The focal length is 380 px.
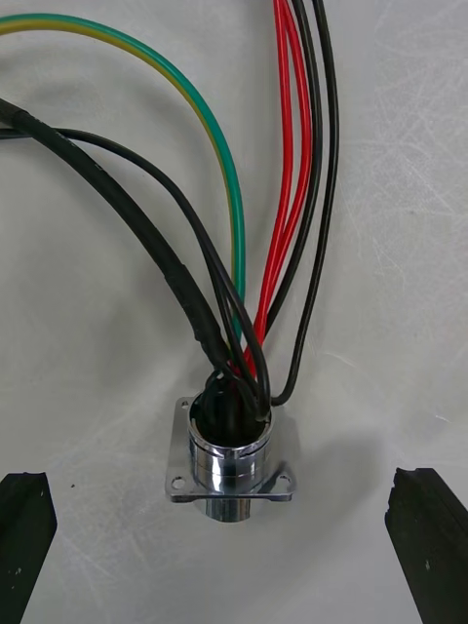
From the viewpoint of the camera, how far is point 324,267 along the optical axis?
0.357 ft

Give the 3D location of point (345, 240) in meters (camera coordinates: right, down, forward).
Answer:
(0.032, -0.020, 0.107)

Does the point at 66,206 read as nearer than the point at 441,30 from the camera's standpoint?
No

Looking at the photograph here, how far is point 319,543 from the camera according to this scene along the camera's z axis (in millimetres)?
124

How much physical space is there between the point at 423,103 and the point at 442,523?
3.97 inches

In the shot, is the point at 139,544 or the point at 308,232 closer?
the point at 308,232

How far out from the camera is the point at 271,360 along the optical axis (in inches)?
4.55

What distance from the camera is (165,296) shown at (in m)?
0.117

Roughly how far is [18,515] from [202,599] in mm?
82

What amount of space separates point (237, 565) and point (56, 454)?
0.240 feet

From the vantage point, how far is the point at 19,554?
8.6 cm

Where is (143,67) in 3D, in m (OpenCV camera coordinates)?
(-0.024, -0.068, 0.106)

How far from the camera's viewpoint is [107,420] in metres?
0.127

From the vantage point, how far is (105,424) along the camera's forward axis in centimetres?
12.7

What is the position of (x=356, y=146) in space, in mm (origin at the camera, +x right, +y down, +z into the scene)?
(34, -44, 102)

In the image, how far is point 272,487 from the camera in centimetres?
10.4

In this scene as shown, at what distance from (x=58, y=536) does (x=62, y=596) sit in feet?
0.083

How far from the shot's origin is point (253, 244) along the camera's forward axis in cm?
11.1

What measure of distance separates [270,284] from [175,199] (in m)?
0.035

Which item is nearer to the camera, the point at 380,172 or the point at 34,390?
the point at 380,172

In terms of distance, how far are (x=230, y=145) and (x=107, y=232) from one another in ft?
0.146
